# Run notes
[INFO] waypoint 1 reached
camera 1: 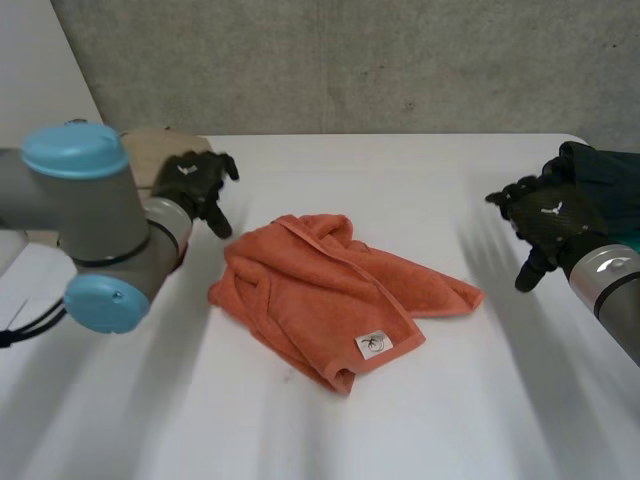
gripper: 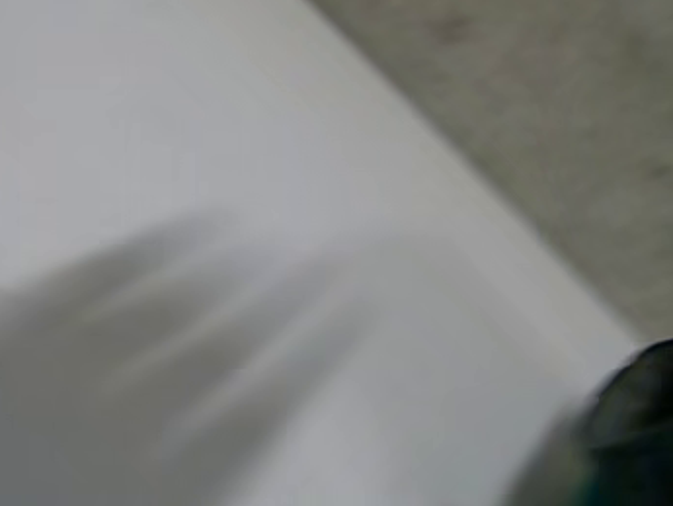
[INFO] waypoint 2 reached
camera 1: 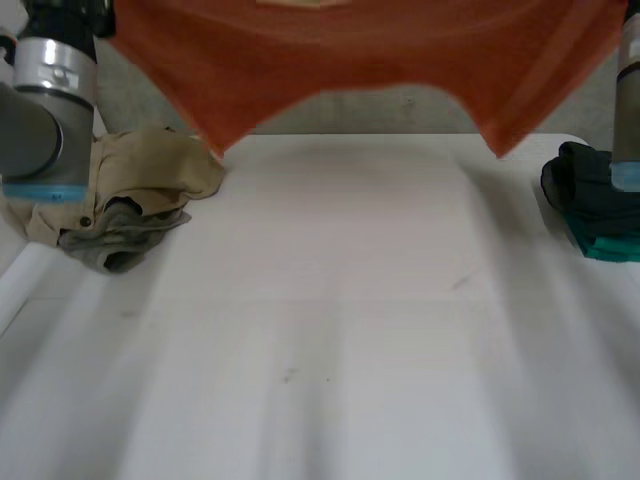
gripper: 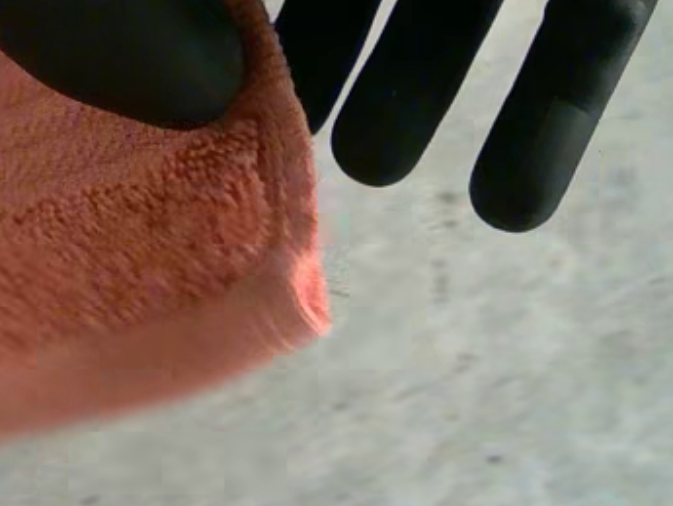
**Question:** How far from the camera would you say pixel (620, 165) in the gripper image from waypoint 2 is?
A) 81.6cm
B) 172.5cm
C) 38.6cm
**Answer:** A

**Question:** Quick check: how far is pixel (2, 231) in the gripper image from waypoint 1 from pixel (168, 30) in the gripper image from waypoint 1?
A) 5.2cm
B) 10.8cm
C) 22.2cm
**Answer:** C

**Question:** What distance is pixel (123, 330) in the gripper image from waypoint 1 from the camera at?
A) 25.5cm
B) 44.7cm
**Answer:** A

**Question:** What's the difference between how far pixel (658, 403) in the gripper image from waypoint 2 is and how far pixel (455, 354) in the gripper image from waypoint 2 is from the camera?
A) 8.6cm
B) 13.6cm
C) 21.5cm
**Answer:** B

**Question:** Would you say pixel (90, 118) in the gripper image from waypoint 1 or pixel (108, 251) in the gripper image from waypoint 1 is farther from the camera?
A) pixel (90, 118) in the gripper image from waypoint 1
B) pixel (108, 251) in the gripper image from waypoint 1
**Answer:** A

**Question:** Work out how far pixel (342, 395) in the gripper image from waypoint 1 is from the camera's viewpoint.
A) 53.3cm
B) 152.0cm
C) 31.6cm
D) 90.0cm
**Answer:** C

